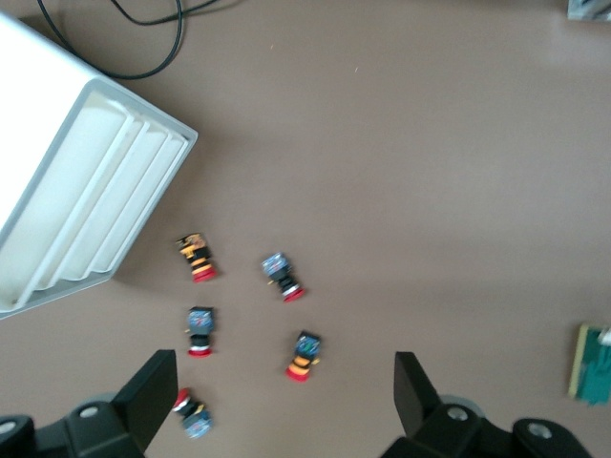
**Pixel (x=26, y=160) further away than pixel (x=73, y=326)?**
nope

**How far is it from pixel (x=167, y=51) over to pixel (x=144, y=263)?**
34.8 cm

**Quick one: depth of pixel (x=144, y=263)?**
61.8 cm

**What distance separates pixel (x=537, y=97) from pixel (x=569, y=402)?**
51.1 cm

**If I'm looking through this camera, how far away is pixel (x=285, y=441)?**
63.7 cm

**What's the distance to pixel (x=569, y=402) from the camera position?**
62.3 cm

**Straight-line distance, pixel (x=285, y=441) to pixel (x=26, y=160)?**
56.9 cm

